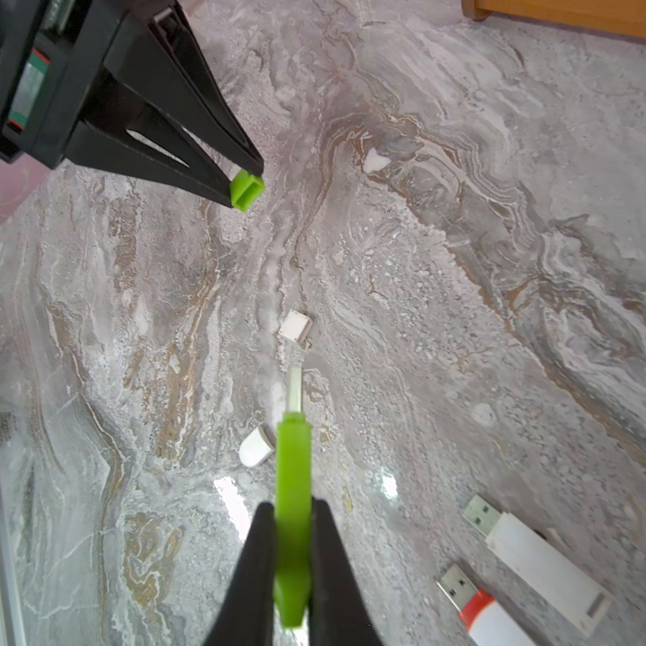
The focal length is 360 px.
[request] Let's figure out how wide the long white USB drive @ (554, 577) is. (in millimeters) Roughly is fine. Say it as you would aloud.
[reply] Seventeen millimetres
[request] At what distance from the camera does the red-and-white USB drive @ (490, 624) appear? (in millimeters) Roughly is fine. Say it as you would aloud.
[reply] One hundred forty-nine millimetres
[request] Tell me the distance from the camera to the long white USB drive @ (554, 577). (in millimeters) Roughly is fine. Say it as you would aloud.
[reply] One hundred forty-six millimetres
